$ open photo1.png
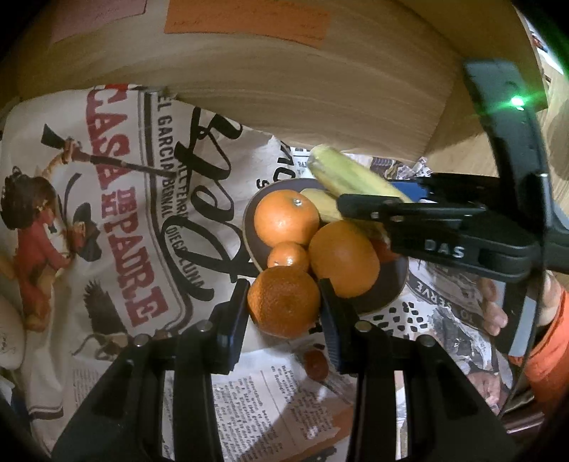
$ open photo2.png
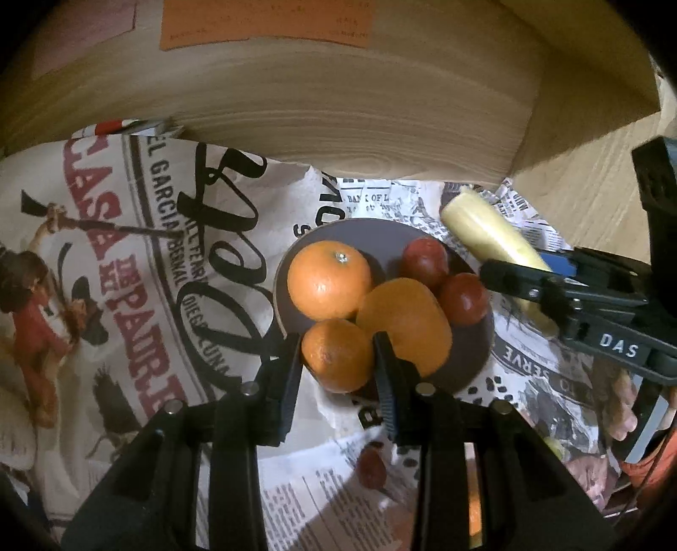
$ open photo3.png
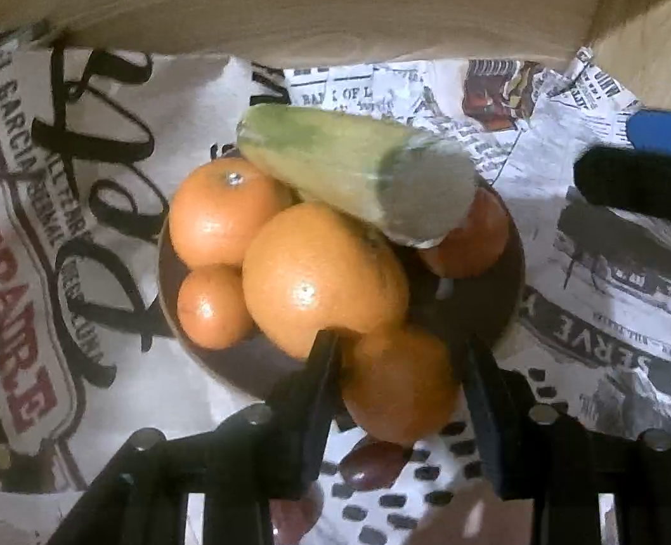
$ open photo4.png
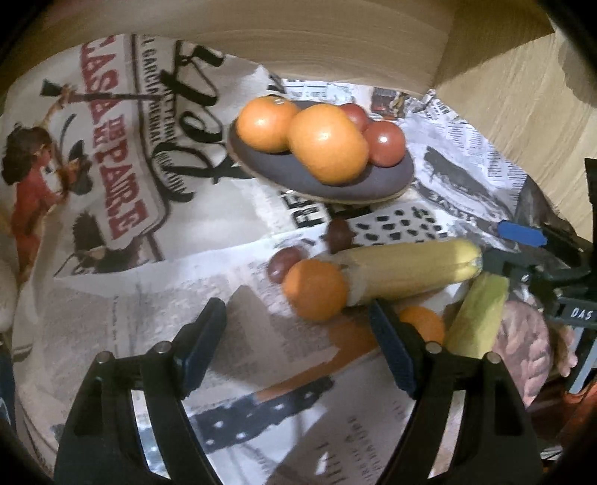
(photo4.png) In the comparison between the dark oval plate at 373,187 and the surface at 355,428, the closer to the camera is the surface at 355,428.
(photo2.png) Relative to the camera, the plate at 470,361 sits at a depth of 18.1 centimetres.
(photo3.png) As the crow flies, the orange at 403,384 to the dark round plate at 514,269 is 12.0 centimetres.
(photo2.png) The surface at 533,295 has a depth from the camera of 11.0 centimetres.
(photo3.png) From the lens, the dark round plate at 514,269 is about 18.6 centimetres away.
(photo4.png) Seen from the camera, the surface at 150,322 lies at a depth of 10.8 centimetres.
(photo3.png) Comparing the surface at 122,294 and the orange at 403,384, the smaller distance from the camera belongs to the orange at 403,384.
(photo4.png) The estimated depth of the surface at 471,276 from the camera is 12.8 centimetres.
